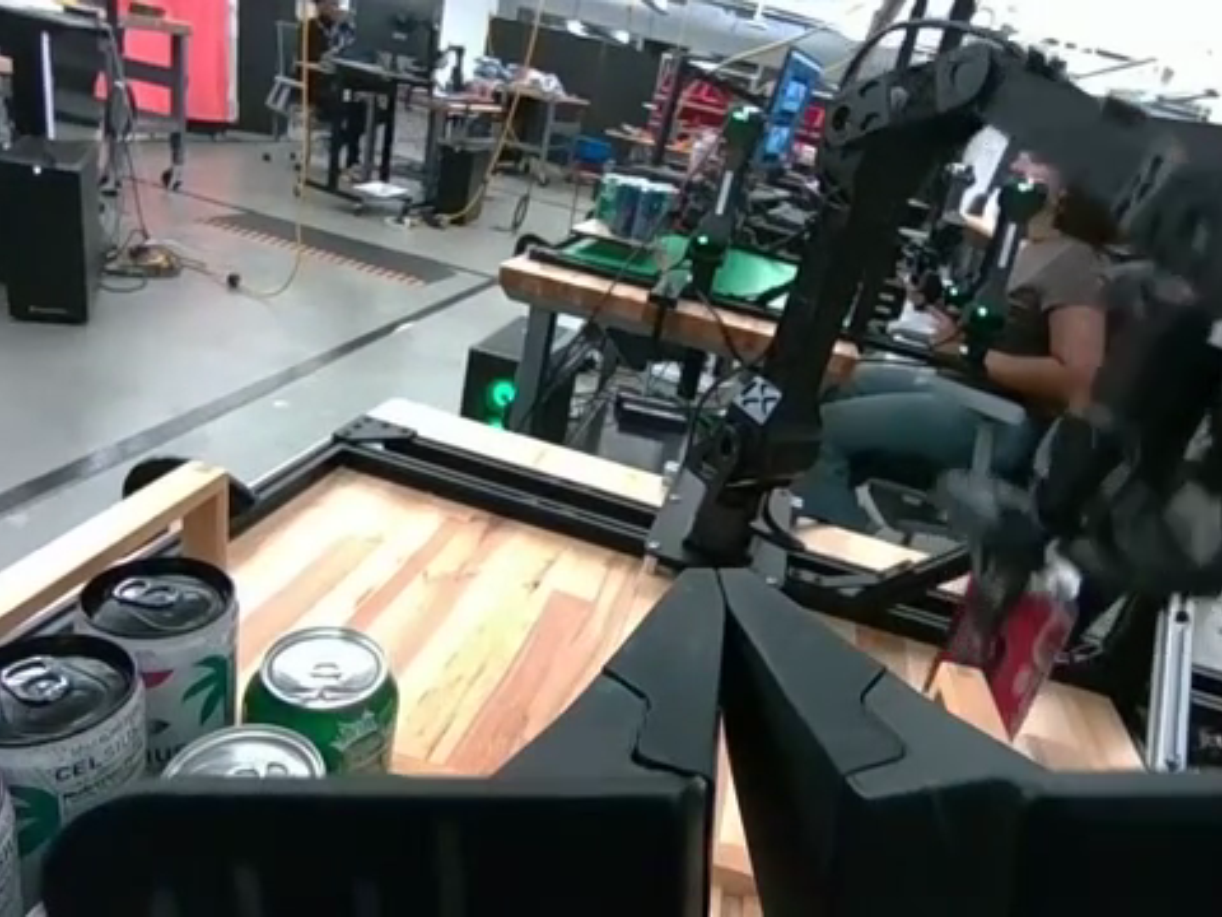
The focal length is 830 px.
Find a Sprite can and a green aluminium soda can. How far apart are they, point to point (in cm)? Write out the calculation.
Sprite can: pixel (248, 750), depth: about 30.9 cm
Green aluminium soda can: pixel (322, 691), depth: about 34.2 cm
Difference in the image plane: about 2.0 cm
Depth difference = 34.2 - 30.9 = 3.3 cm
Total distance = sqrt(difference in the image plane^2 + depth difference^2) = sqrt(2.0^2 + 3.3^2) = 3.9 cm
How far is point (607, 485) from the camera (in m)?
0.843
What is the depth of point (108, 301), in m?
3.308
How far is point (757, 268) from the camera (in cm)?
192.6
